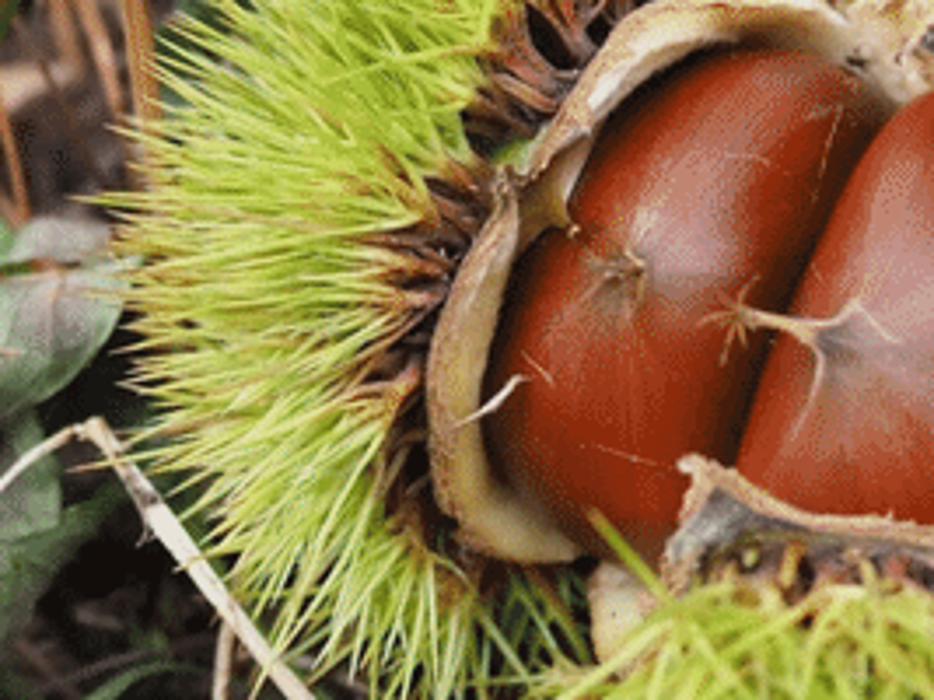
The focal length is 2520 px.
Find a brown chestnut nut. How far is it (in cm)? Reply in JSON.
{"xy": [666, 285], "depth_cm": 16.4}
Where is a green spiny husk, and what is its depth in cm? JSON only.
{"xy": [390, 138], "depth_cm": 17.0}
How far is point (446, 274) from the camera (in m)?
0.17
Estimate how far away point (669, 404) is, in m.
0.17
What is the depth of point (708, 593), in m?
0.15
